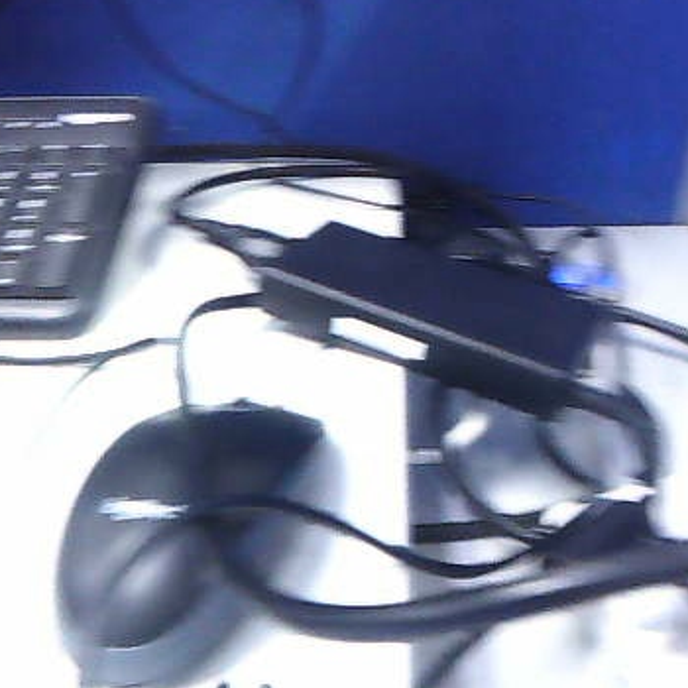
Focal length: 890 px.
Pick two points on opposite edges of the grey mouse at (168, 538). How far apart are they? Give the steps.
Actual size ≈ 8.1 cm
Opposite edges: (107, 685), (224, 408)
Size in pixels = √((224 - 107)² + (685 - 408)²) = 301 px
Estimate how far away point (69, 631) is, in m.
0.208
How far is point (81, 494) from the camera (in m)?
0.229
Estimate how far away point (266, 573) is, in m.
0.231
